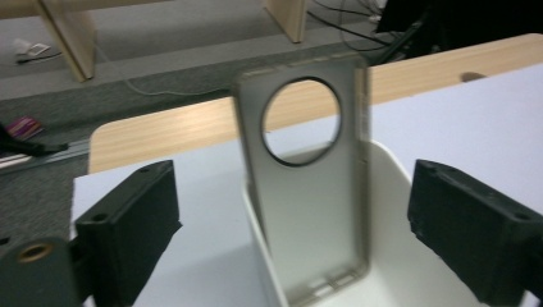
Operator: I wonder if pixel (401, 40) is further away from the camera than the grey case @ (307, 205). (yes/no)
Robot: yes
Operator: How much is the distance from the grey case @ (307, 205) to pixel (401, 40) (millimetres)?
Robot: I get 1450 millimeters.
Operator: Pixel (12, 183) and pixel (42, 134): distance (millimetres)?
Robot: 253 millimeters
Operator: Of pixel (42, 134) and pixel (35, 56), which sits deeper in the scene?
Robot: Pixel (35, 56) is farther.
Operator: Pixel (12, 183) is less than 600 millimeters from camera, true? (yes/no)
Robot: no
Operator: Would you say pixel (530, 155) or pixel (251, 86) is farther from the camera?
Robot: Pixel (530, 155) is further away.
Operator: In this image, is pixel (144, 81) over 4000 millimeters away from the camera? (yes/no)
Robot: no
